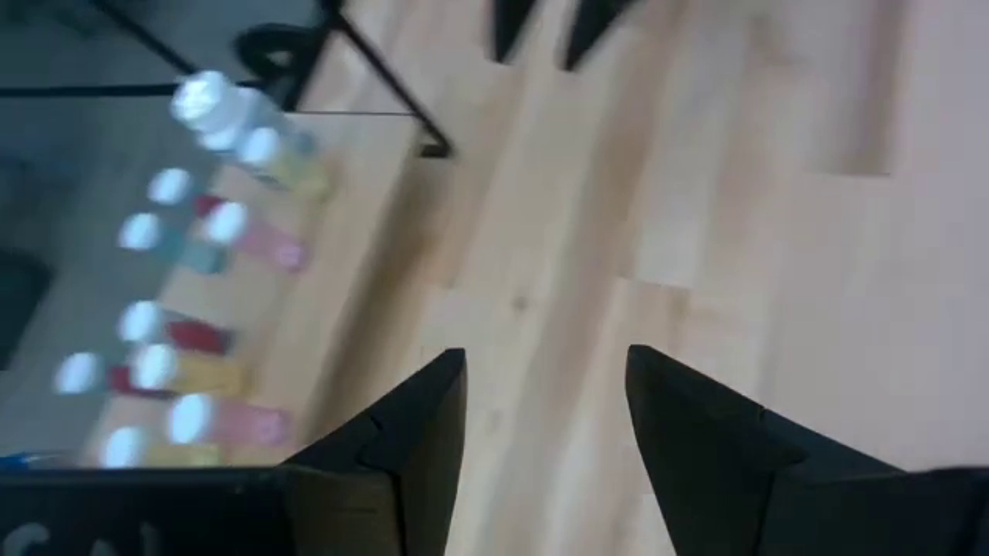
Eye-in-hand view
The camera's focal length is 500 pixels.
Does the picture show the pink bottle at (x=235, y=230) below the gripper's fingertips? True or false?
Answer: False.
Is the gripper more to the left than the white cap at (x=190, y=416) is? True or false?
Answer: False.
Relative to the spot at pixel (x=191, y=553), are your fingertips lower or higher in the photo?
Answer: The fingertips are higher in the photo.
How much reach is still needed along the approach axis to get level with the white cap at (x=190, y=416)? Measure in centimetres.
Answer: Looks like 12.8cm.
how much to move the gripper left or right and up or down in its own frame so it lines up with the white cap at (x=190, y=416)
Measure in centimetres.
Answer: Shift 17.5cm left and 10.2cm down.
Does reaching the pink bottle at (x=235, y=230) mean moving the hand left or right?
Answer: Left for the pink bottle at (x=235, y=230).
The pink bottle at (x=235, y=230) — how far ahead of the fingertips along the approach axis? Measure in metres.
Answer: Approximately 0.201m.
